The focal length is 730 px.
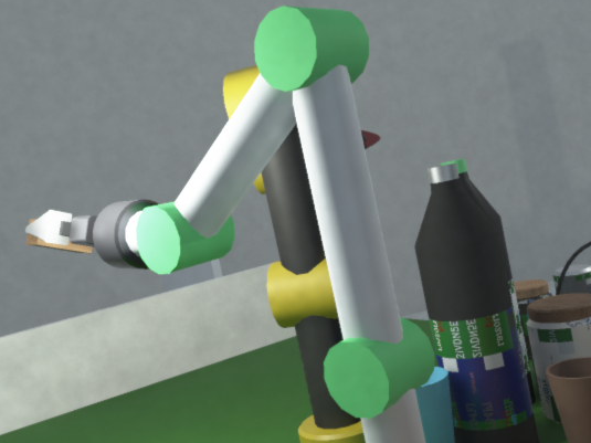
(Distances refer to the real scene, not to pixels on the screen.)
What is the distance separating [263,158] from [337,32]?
126mm

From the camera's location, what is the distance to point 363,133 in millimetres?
1220

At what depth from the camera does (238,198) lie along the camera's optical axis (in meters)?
0.654

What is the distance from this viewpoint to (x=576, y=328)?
783 millimetres

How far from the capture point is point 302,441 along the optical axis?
858 millimetres

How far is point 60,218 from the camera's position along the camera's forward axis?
0.784 meters

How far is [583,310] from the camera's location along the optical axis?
2.579 ft

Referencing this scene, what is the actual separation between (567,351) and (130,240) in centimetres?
47.9

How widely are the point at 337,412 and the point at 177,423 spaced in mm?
362

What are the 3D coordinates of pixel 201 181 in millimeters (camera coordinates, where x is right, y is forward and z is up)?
(-84, 645, 36)

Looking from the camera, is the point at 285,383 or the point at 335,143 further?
the point at 285,383

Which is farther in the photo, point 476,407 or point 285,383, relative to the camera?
point 285,383

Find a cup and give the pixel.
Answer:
(589, 407)

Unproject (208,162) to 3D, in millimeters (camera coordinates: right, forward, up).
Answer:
(-77, 639, 52)

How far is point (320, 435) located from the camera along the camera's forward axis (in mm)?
833

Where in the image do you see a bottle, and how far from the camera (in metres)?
(474,327), 0.731 metres

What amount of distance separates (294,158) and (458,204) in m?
0.194

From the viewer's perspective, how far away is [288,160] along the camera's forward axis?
823 millimetres
